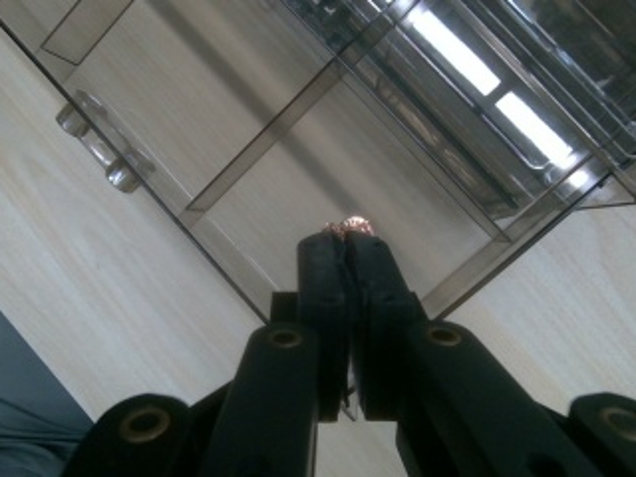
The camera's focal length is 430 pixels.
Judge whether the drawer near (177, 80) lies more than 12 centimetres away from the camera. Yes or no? Yes
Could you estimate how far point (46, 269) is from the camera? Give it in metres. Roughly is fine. It's 0.22 metres away.
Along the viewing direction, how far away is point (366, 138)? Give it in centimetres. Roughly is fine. 21 centimetres, roughly.
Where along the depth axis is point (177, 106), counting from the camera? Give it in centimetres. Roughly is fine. Around 21 centimetres.
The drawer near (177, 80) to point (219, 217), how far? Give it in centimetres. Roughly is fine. ~7 centimetres
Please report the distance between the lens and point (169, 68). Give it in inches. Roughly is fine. Its depth is about 8 inches.
